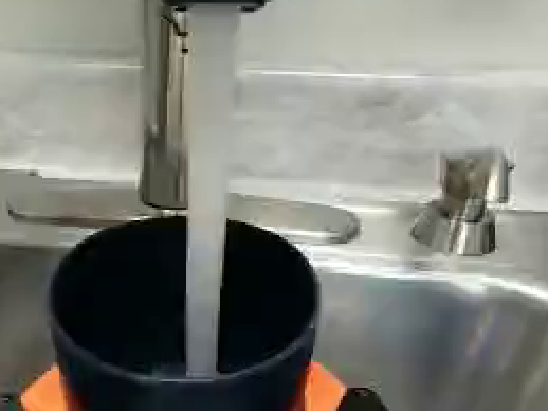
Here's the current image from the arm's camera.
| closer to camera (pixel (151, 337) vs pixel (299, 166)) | pixel (151, 337) |
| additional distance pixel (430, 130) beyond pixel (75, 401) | 32.7 centimeters |
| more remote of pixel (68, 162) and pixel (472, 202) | pixel (68, 162) |
